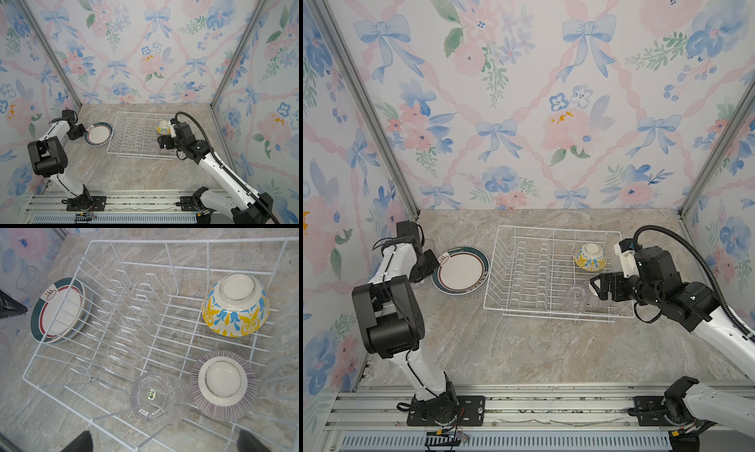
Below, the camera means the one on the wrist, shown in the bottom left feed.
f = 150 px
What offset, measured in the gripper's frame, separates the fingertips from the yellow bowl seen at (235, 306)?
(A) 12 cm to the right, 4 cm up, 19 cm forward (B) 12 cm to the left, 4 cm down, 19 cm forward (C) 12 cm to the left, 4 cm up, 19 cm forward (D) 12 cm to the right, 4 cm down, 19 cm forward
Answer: (A) 12 cm to the right, 4 cm up, 19 cm forward
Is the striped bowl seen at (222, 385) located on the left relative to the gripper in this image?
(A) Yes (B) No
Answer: (B) No
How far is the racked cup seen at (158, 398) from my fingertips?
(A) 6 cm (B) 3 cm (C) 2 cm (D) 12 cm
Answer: (D) 12 cm
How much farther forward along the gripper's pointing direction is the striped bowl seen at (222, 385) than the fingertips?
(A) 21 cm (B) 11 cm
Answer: (B) 11 cm
